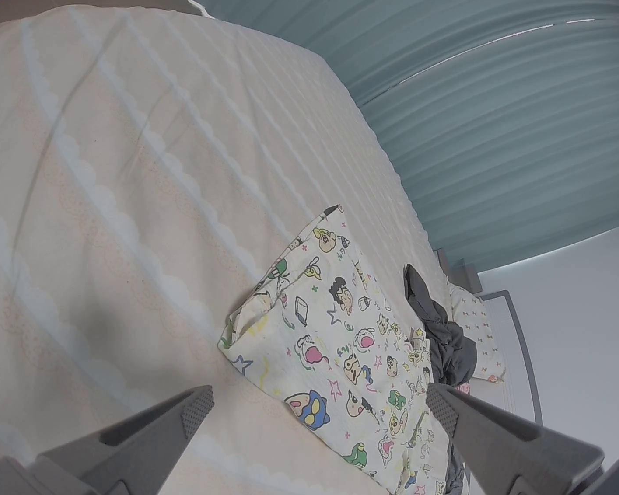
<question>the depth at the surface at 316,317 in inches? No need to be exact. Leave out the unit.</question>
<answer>10</answer>
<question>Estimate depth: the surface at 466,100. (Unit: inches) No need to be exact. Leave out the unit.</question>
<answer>42</answer>
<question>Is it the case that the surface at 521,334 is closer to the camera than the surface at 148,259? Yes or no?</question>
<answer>no</answer>
